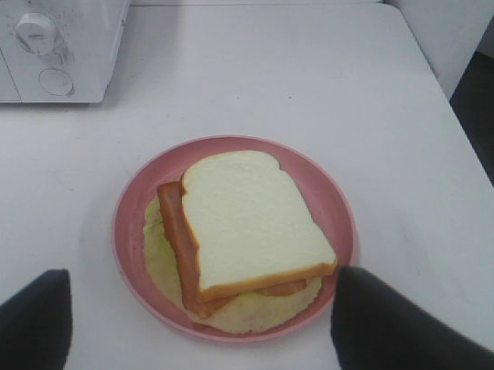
**What's farther from the viewpoint: the microwave or the sandwich?**
The microwave, I'd say.

**Is the sandwich small enough across to fit a 0.09 m opening? Return a boolean.**
false

**I want to know how far the sandwich at (252, 222) is from the microwave at (48, 36). Roughly is fine.**
Roughly 0.27 m.

